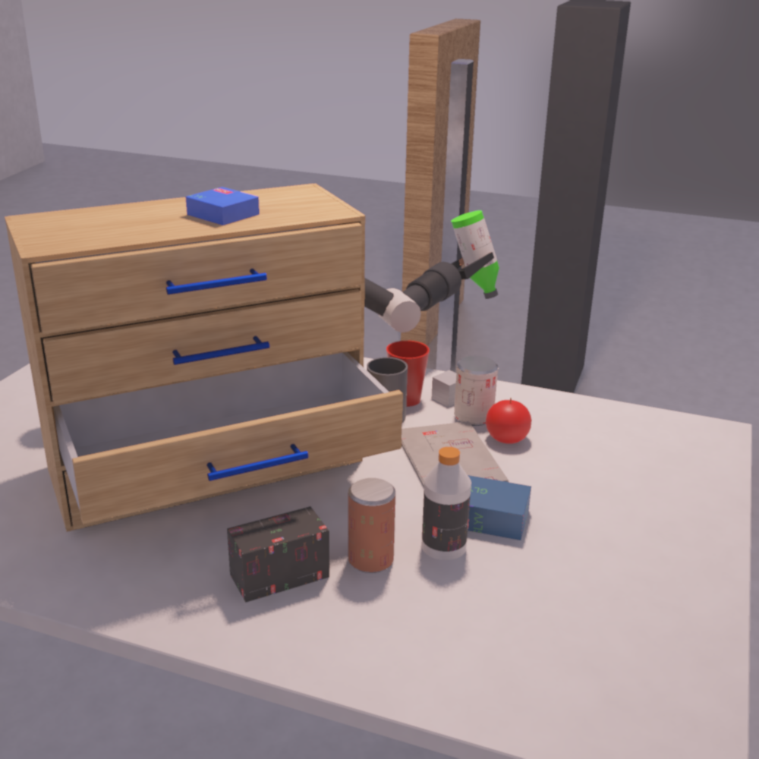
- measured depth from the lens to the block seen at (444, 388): 1.74 m
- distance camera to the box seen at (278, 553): 1.24 m
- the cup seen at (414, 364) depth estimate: 1.70 m
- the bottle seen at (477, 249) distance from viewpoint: 1.94 m
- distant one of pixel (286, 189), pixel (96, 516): pixel (286, 189)
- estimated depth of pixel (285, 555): 1.24 m
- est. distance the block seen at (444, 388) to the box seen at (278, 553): 0.61 m
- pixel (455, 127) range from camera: 2.60 m
